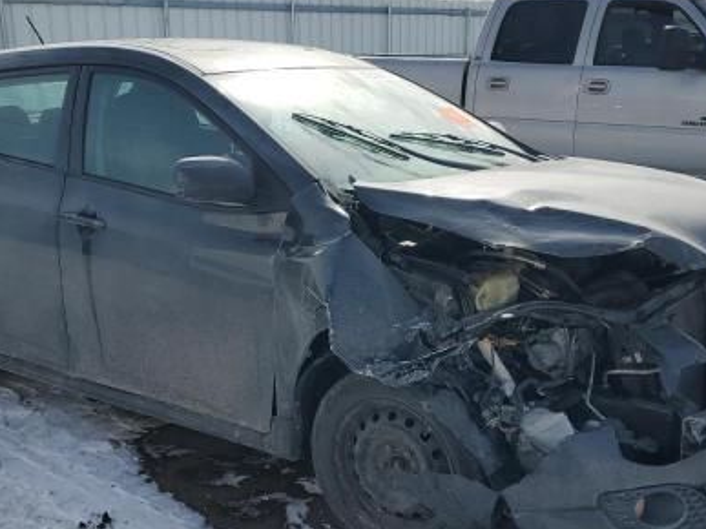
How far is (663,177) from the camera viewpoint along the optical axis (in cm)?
367

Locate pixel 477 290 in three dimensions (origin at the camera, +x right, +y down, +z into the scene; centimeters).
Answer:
(40, 9, 298)

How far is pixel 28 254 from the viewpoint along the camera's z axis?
3969 millimetres

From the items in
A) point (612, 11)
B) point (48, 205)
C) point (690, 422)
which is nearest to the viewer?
point (690, 422)

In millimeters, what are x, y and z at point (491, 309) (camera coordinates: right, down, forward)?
(434, 140, 2889)

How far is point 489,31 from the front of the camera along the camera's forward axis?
8.39m

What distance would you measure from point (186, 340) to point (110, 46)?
1.33 m

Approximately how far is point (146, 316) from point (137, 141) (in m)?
0.72

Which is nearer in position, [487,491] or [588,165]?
[487,491]

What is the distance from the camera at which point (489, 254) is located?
301 cm

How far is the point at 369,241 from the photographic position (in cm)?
304

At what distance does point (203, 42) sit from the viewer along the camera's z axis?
13.7 feet

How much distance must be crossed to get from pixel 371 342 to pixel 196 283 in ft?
2.76

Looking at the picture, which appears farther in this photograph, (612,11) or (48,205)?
(612,11)

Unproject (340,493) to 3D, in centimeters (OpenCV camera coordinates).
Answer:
(-4, 80, 318)

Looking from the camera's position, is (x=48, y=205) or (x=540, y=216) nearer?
(x=540, y=216)

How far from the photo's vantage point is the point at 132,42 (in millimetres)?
4005

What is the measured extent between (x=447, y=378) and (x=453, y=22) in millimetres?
19720

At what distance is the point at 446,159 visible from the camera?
380 centimetres

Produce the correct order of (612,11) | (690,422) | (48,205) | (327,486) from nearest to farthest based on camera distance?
1. (690,422)
2. (327,486)
3. (48,205)
4. (612,11)

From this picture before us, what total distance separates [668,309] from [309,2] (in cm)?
1636

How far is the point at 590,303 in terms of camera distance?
9.48 feet

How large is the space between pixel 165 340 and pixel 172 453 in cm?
70
